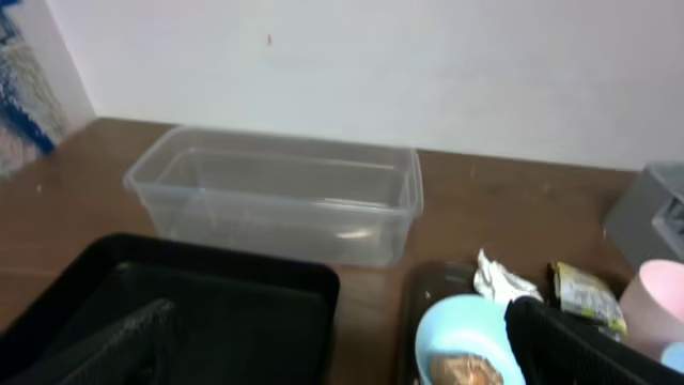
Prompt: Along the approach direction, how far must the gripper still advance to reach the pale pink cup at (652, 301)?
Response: roughly 15.0 centimeters

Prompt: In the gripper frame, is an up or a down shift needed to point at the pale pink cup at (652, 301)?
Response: down

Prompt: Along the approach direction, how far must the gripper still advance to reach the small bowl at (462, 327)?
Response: roughly 17.3 centimeters

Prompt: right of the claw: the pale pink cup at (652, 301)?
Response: yep

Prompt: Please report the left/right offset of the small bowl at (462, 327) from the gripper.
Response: 11.4 centimeters to the right

